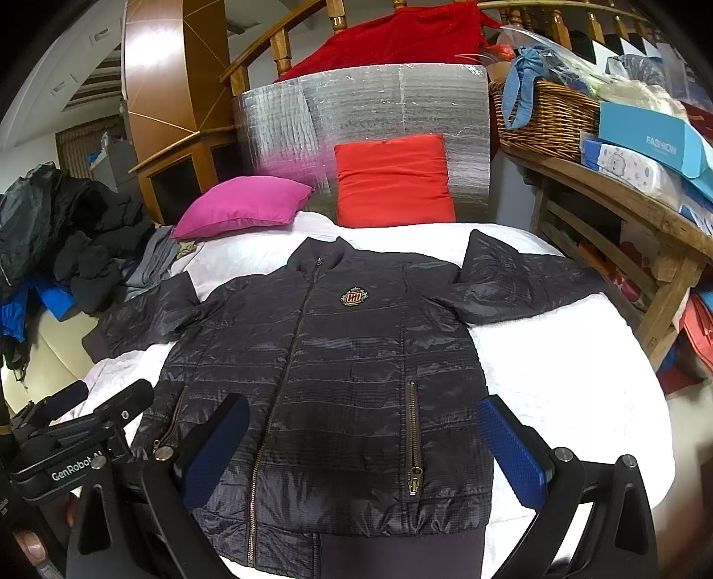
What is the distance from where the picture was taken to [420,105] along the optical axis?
0.745m

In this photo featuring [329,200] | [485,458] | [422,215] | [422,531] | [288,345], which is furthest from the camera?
[329,200]

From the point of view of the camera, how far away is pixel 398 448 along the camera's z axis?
9.93 inches

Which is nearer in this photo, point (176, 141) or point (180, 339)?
point (180, 339)

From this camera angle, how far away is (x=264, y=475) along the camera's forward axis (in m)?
0.236

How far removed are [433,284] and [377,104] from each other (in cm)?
76.2

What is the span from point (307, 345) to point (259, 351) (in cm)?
7.8

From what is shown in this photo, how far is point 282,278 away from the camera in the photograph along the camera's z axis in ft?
1.846

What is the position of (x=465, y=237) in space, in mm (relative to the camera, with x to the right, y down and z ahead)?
(281, -207, 681)

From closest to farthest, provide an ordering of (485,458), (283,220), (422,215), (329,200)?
(485,458)
(283,220)
(422,215)
(329,200)

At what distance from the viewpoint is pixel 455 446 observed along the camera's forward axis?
0.241m

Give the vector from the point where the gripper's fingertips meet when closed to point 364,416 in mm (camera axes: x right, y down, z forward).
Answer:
(3, 76, 159)

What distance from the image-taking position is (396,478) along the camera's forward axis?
0.226m

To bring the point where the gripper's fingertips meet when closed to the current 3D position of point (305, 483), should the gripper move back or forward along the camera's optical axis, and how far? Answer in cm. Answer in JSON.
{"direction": "forward", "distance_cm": 9.8}

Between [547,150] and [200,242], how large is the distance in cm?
100.3

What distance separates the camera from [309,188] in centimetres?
88.6

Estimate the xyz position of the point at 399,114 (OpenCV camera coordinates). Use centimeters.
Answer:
(13.8, -71.3, 78.3)

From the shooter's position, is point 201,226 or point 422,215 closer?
point 201,226

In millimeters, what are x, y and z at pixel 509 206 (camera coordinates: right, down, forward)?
(608, -440, 947)

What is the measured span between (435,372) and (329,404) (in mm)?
131

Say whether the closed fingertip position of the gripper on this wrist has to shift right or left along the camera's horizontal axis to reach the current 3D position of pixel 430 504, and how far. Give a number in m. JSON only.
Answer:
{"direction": "right", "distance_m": 0.061}

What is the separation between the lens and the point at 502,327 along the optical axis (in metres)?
0.397

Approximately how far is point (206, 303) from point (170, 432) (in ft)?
0.956

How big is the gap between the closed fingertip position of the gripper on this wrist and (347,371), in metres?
0.216

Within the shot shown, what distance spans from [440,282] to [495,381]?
0.677ft

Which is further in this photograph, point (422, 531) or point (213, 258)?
point (213, 258)

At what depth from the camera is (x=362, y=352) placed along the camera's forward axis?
1.193 ft
